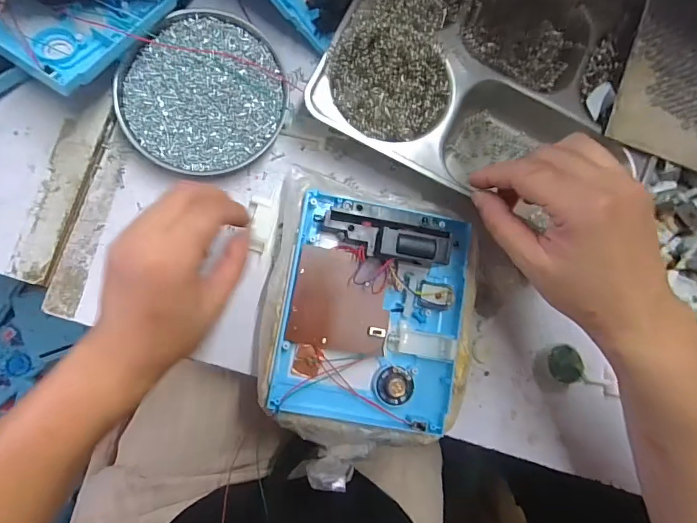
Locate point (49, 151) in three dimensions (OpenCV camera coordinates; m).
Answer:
(-0.243, -0.089, 0.314)

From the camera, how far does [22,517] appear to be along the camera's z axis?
23.6 cm

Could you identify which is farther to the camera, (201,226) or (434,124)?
(434,124)

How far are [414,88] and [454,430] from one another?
282 mm

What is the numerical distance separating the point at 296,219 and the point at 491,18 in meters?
0.258

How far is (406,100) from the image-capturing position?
1.117 ft

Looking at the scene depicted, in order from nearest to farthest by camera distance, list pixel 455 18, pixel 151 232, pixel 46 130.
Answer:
1. pixel 151 232
2. pixel 46 130
3. pixel 455 18

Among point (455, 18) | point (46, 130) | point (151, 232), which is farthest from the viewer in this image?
point (455, 18)

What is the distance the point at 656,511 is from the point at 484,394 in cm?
12.3

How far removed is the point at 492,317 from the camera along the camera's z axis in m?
0.377

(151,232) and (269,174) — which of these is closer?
(151,232)

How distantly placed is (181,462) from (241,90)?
33.7cm

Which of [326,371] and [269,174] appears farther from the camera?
[269,174]

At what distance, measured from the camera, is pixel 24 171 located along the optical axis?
30.7cm

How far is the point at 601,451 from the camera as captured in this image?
0.391 meters

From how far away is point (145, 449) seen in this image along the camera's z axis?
0.387m

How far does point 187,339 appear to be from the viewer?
0.847 ft

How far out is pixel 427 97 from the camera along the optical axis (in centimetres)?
34.7

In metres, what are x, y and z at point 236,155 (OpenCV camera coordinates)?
(-0.095, -0.089, 0.340)

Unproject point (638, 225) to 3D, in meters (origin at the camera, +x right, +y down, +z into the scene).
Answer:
(0.151, -0.020, 0.237)

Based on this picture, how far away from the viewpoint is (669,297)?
0.254m

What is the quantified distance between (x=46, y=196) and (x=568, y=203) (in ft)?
1.203

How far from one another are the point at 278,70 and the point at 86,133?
167mm
